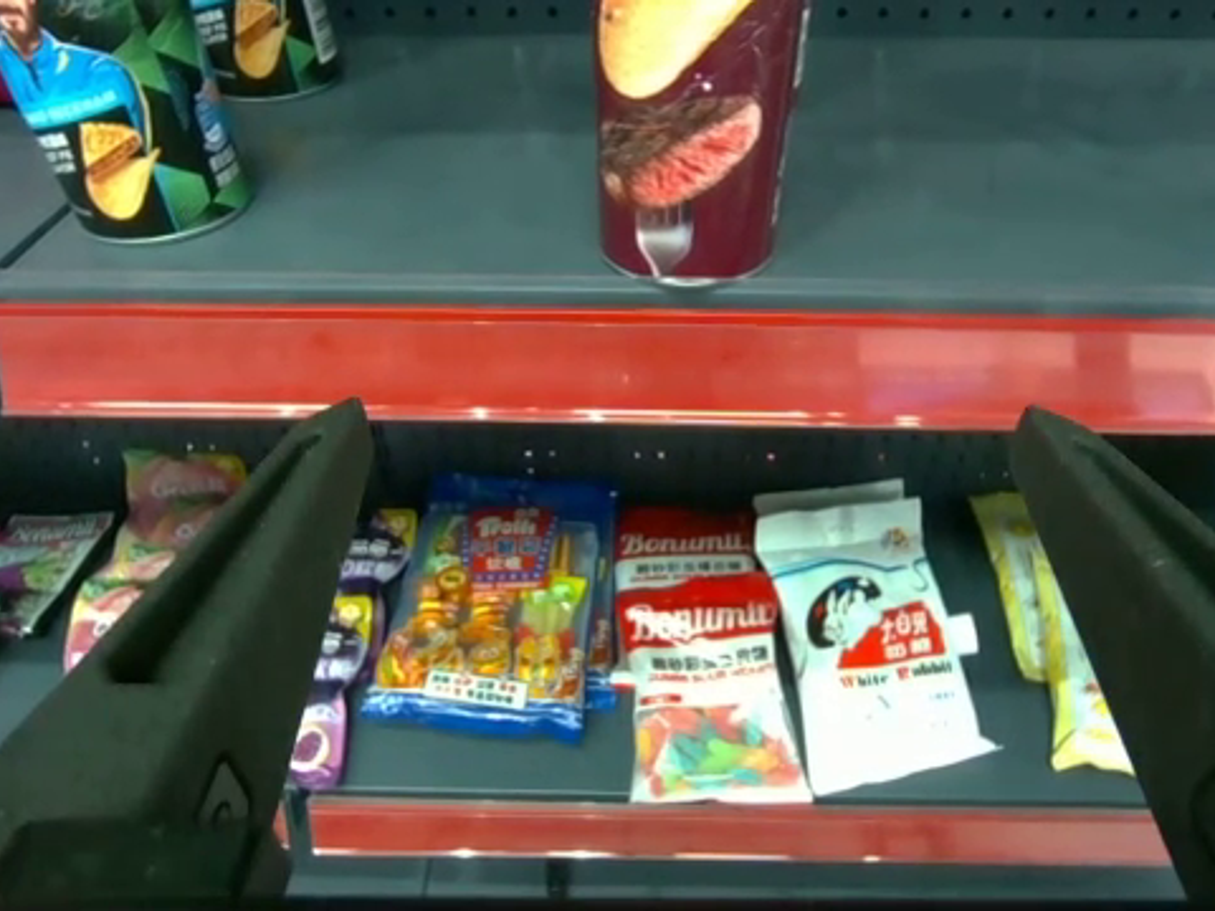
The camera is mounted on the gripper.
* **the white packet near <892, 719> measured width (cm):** 12.2
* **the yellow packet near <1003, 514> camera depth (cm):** 74.2
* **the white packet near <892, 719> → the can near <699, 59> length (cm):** 49.8
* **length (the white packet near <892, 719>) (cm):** 21.1
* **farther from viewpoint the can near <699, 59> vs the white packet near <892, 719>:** white packet
